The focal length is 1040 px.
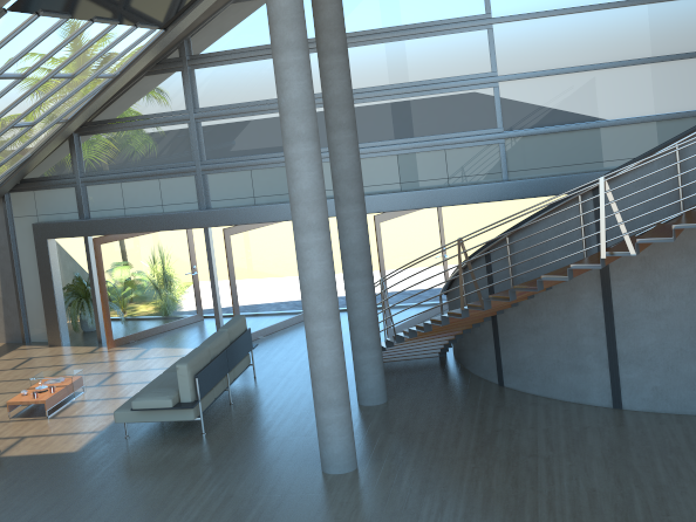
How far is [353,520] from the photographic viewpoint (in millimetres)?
9762

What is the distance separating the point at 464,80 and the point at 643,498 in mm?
8255

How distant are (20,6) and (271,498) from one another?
5836 mm

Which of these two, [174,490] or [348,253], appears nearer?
[174,490]

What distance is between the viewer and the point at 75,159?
59.2 ft

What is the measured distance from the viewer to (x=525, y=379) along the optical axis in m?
13.1

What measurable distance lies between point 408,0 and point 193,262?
6.51 meters

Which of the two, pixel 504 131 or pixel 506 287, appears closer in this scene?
pixel 506 287

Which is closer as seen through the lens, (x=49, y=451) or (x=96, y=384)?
(x=49, y=451)

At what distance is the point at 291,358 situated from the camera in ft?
52.5

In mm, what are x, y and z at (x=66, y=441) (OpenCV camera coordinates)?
(-3534, 2275, 12936)

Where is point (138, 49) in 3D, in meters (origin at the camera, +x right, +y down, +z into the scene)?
(-3.22, -3.26, 15.67)

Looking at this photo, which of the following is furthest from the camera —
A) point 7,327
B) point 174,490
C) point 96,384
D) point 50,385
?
point 7,327

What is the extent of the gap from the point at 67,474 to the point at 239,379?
379 cm

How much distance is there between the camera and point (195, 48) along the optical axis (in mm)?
17012

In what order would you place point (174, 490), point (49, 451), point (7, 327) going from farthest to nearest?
point (7, 327) > point (49, 451) > point (174, 490)

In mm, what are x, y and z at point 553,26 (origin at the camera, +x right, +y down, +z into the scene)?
(3140, -3604, 16086)

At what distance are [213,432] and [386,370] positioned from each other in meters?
3.04

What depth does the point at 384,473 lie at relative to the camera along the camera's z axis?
10.9m

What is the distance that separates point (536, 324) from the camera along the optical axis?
12754 mm

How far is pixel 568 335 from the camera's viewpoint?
12.4 meters

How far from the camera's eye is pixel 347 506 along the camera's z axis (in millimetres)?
10094

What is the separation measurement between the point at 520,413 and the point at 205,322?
8479 millimetres
